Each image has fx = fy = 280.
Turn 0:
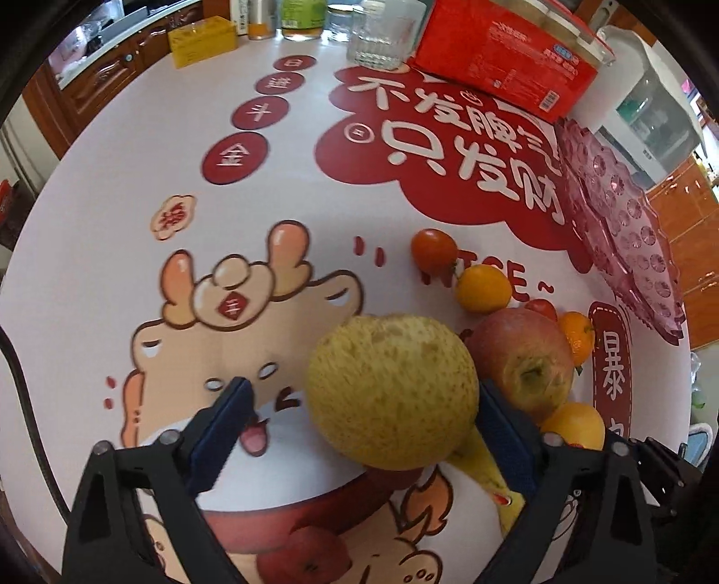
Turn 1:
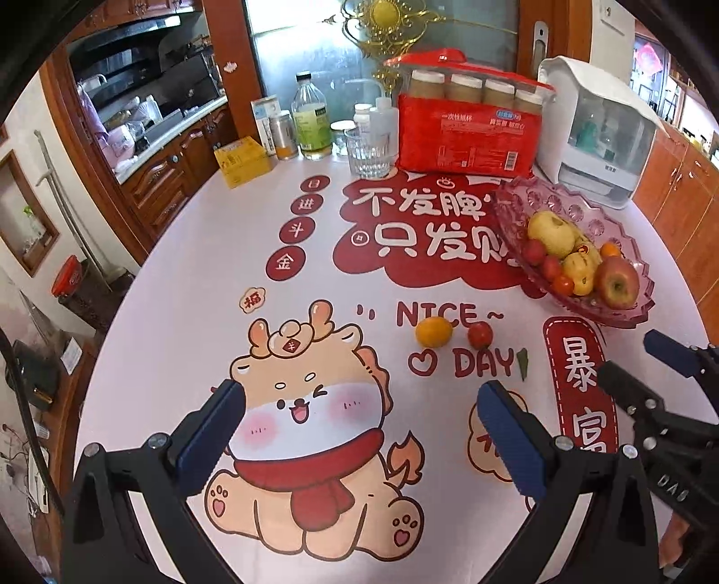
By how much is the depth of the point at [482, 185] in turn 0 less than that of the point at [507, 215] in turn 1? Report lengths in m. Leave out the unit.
0.114
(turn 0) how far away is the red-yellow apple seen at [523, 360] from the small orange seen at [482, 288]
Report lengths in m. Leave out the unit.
0.050
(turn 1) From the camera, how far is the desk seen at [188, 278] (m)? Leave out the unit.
0.360
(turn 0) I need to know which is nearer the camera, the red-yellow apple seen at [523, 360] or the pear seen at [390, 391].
pear
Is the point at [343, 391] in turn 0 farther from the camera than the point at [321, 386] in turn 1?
no
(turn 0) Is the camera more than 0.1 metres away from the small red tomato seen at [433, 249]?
yes
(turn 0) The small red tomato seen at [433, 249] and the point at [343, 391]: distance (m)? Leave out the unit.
0.098
